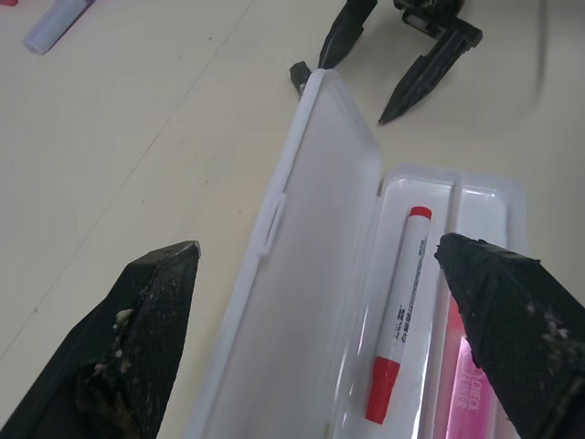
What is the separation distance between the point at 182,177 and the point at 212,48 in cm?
15.8

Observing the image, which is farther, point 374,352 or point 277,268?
point 374,352

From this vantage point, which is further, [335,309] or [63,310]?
[63,310]

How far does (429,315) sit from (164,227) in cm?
18.8

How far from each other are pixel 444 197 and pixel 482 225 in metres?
0.028

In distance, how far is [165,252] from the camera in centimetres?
8.8

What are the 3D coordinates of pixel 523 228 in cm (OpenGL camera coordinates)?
(13.5, -0.4, -20.9)

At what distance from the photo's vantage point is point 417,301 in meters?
0.201

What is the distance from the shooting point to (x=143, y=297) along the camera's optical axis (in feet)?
0.219

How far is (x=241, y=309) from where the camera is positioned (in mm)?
113

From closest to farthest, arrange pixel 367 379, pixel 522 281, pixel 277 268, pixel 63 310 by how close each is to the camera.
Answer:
pixel 522 281
pixel 277 268
pixel 367 379
pixel 63 310

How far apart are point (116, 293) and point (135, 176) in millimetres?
247

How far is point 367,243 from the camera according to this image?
219mm

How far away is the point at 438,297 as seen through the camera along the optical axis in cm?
20.1

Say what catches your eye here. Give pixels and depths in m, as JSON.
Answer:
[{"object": "pink highlighter", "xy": [474, 393], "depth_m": 0.171}, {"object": "red marker", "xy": [398, 311], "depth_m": 0.195}]

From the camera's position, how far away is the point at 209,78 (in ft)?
1.101

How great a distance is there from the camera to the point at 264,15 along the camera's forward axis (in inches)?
14.28

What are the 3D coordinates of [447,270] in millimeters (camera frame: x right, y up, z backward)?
(42, -13, -98)
